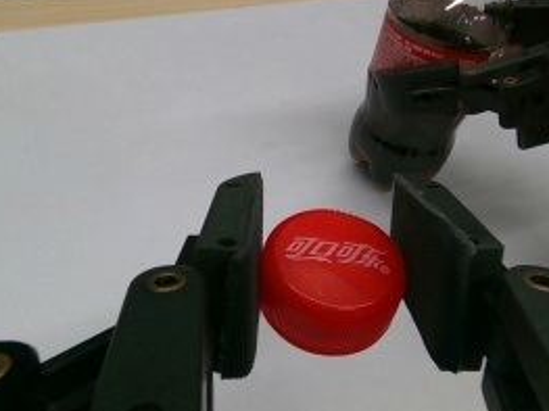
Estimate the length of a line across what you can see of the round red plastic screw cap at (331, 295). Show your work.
Real span ≈ 3.3 cm
Edges: (331, 209), (331, 355)
Span in pixels = 355 − 209 = 146 px
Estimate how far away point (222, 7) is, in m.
0.448
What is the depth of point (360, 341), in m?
0.090
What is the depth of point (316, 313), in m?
0.087
